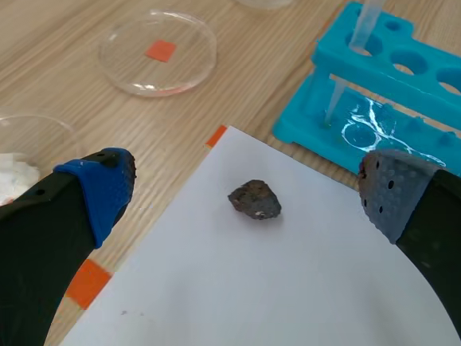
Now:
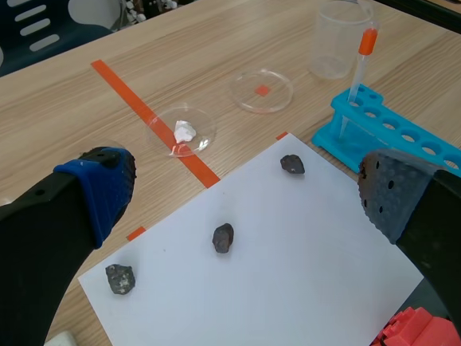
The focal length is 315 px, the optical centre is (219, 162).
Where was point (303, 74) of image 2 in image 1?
[225, 8]
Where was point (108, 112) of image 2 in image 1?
out of view
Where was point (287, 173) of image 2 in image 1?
[247, 218]
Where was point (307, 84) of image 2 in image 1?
[236, 24]
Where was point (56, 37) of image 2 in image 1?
out of view
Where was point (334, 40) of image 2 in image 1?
out of view
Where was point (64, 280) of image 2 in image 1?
on the gripper
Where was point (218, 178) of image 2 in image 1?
[106, 276]
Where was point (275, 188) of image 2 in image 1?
[232, 264]
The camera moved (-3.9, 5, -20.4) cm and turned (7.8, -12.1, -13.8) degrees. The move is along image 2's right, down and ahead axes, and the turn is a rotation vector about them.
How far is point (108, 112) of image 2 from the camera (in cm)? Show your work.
Same point in image 1: out of view, so can't triangulate
Depth by eye ~ 44.3 cm
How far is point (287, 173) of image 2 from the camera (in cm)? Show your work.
Same point in image 1: (247, 218)
Lens distortion: small
With the camera's turn undone = (247, 218) rotated by (-7.8, 12.1, 13.8) degrees = (297, 280)
Shift in y = 280 - 173 = 107 px
Pixels from centre = 280 - 162 = 118 px
Depth = (focal length * move down - pixels from centre * move ahead) / shift = (315 * 5 - 118 * (-20.4)) / 107 = (1575 - (-2407.2)) / 107 = 3982.2 / 107 = 37.2 cm
